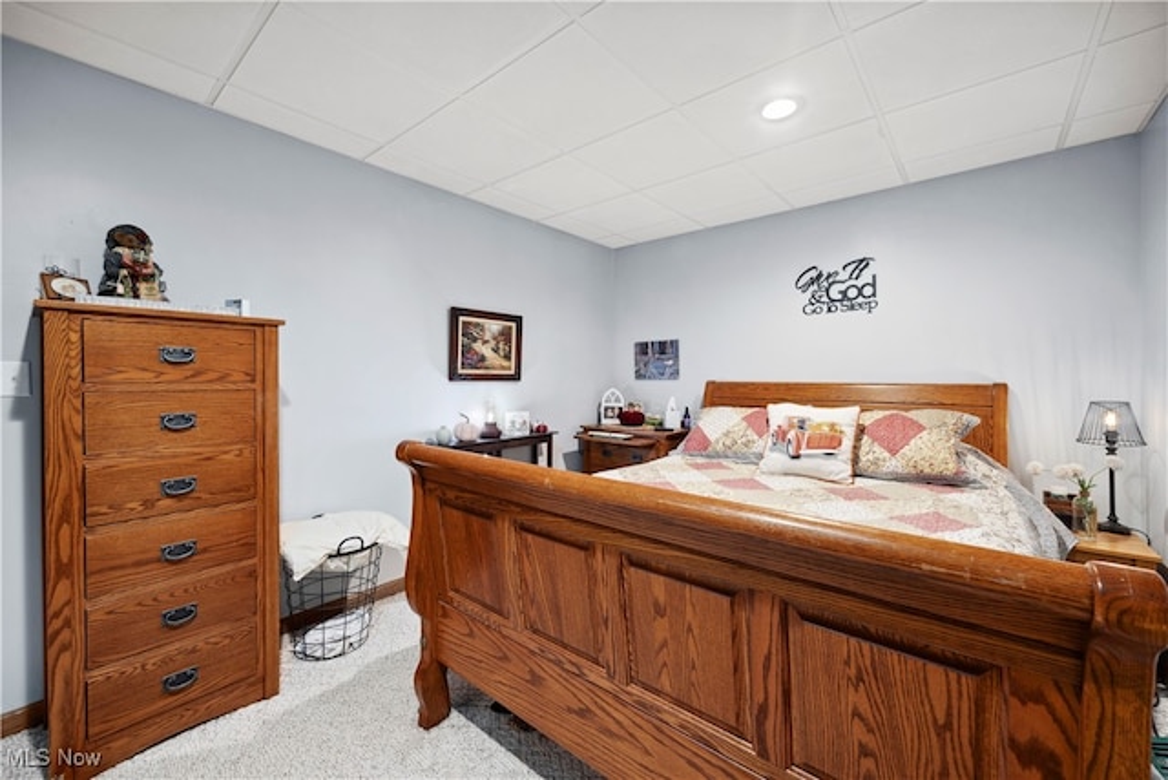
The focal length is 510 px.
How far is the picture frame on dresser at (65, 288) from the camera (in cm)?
182.2
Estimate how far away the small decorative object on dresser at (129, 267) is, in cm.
194.4
